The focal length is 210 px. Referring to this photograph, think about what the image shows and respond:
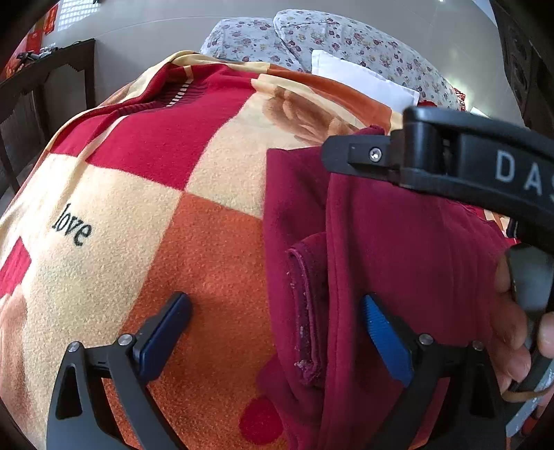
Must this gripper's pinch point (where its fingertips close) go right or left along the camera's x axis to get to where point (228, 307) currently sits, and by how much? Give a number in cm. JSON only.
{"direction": "left", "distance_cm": 2.6}

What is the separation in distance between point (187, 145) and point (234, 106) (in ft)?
0.293

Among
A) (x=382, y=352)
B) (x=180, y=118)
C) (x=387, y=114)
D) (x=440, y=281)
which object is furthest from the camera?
(x=387, y=114)

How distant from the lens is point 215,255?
0.121 m

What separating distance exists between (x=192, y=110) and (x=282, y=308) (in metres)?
0.193

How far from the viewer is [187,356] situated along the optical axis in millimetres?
90

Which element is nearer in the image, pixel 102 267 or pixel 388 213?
pixel 102 267

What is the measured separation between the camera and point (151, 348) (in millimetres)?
64

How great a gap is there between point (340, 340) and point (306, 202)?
0.240ft

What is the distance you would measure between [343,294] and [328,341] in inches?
0.89

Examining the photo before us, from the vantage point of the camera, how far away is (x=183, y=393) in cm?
7.9

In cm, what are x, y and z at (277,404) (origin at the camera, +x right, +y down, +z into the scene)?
(0.1, 8.8, 8.4)

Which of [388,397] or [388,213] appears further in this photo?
[388,213]

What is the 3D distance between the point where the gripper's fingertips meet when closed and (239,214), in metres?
0.052

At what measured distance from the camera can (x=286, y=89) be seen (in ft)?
0.691

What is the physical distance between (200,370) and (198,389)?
11 mm

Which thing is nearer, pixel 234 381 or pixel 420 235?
pixel 234 381

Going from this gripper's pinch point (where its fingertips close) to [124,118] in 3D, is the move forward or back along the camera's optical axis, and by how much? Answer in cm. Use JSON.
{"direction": "forward", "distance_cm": 2.8}

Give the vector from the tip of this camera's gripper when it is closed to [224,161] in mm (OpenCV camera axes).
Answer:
(-37, -86, 12)

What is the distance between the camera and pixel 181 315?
9.2 cm

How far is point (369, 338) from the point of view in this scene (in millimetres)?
94

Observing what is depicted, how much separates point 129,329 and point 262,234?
0.097 meters

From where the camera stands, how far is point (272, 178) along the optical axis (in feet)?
0.395

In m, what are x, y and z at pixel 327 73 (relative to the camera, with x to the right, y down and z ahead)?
(0.158, -0.499, 0.514)

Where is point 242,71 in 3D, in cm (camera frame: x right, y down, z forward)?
(-5.4, -25.3, 26.0)

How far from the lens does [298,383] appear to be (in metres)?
0.082

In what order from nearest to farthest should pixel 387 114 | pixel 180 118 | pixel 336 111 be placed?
pixel 180 118, pixel 336 111, pixel 387 114
